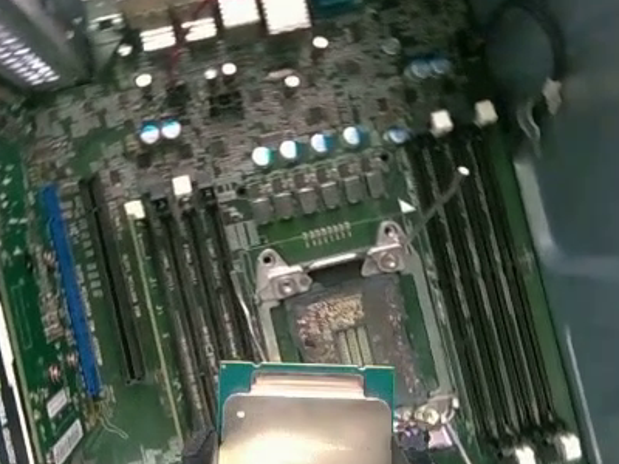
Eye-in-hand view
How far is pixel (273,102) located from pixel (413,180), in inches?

2.9

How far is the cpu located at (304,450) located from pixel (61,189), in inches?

6.6

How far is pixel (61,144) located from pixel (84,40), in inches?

1.9

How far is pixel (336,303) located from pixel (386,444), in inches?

4.8

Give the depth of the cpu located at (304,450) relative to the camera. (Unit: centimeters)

15.7

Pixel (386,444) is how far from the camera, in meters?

0.155

